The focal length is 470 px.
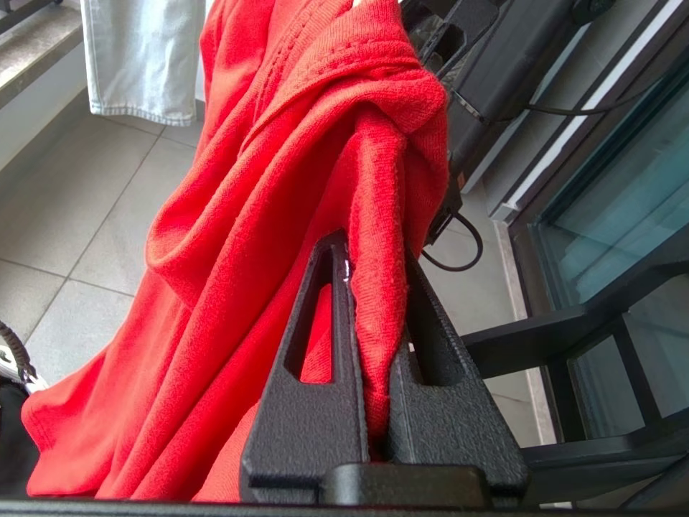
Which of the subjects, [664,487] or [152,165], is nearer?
[664,487]

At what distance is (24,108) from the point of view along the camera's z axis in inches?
42.41

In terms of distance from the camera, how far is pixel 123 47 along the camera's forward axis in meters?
0.785

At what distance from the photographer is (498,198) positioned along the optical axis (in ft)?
5.603

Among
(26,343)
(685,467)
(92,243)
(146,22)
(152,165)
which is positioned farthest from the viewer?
(152,165)

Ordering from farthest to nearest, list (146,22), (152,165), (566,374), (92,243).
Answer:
(152,165) > (92,243) > (146,22) > (566,374)

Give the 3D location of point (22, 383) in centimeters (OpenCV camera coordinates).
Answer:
(-40.8, 15.9, 56.0)

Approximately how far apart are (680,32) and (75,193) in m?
1.629

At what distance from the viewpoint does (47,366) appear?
2.930ft

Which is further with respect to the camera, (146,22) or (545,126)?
(545,126)

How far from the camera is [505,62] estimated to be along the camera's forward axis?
35.8 centimetres

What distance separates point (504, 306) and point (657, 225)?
18.19 inches

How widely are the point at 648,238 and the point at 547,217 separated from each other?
1.122 ft

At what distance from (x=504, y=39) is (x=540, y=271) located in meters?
1.258

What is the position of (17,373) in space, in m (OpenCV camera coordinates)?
(-0.413, 0.146, 0.559)

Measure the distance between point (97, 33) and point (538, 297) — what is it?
52.33 inches

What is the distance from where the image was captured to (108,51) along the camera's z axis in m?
0.787

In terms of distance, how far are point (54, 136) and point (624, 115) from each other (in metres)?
1.622

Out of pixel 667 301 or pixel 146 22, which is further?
pixel 667 301

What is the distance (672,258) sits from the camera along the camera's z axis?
0.744 ft

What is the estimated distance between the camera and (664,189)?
4.321ft

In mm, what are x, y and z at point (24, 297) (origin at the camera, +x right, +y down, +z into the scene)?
(-696, 85, 965)

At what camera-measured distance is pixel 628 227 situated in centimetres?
138.8
